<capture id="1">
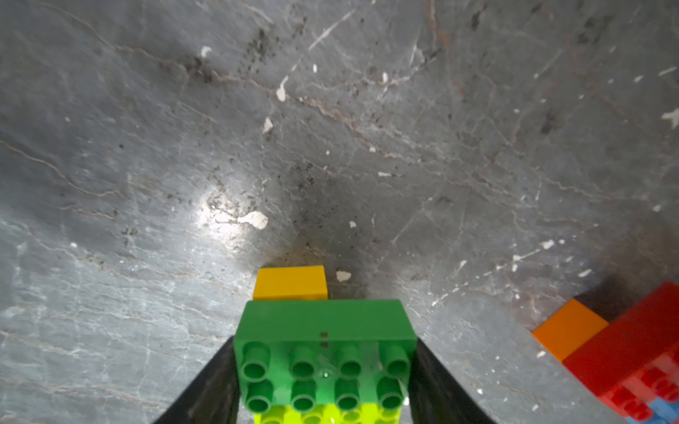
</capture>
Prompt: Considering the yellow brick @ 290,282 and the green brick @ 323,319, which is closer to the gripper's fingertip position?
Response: the green brick

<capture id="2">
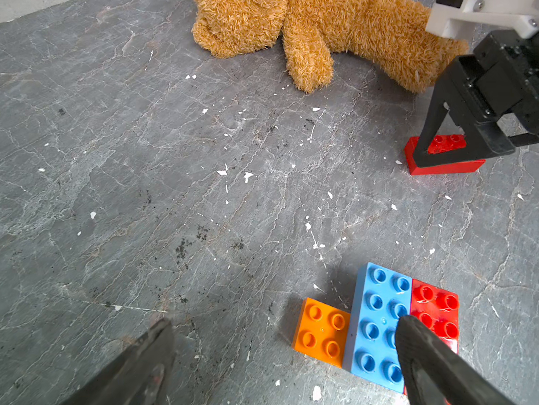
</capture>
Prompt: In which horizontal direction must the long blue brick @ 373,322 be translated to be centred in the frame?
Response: left

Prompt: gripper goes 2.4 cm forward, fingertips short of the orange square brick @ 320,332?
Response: yep

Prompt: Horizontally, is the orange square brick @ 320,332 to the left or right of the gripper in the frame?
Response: right

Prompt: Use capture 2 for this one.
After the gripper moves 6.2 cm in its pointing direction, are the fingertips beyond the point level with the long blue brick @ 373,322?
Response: yep

